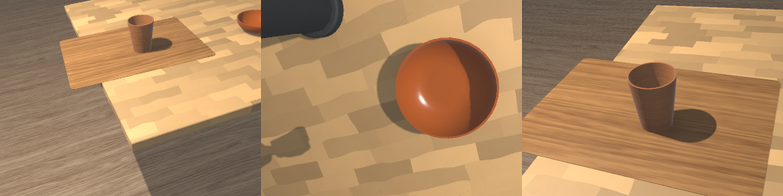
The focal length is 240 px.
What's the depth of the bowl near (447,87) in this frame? around 38.9cm
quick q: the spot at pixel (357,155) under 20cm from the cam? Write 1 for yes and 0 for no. 0
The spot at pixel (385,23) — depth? around 39.2cm
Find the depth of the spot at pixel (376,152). around 46.3cm
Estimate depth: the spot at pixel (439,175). around 44.1cm
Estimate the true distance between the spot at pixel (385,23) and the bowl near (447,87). around 13.8cm
